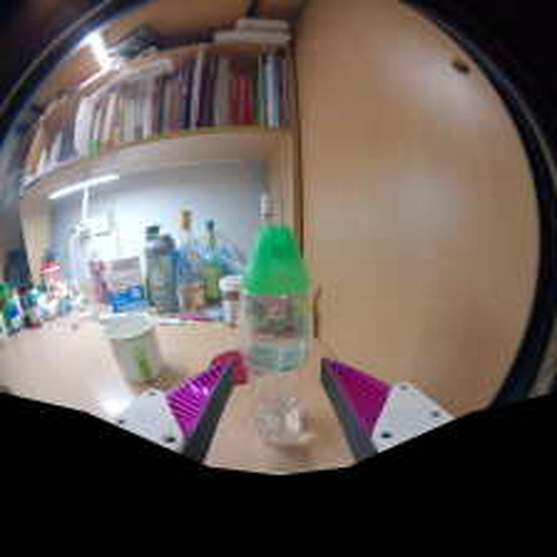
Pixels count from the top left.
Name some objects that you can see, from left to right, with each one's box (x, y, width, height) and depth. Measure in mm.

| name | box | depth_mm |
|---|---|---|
| white mug | [104, 313, 60, 70] | 252 |
| clear plastic bottle | [177, 211, 29, 105] | 534 |
| green glass bottle | [204, 221, 17, 85] | 585 |
| white jar | [219, 276, 25, 50] | 479 |
| clear plastic bottle | [239, 226, 74, 219] | 150 |

